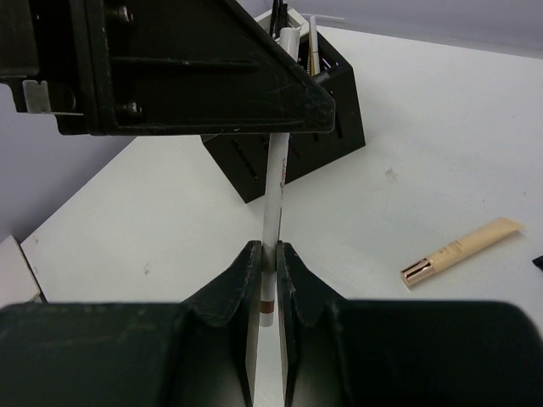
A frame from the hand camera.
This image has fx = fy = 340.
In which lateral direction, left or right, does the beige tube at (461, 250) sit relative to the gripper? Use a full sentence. To line up with the beige tube at (461, 250), the gripper must shift right.
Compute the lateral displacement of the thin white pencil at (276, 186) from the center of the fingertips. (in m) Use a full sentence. Measured left/right from the fingertips, the thin white pencil at (276, 186) sits 0.003 metres to the right.
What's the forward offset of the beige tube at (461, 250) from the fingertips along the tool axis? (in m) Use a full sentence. For the fingertips to be even with the beige tube at (461, 250), the arm must advance 0.098 metres.
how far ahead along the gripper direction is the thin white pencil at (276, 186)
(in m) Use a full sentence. Measured along the approach axis, the fingertips are short of the thin white pencil at (276, 186) by 0.017 metres.
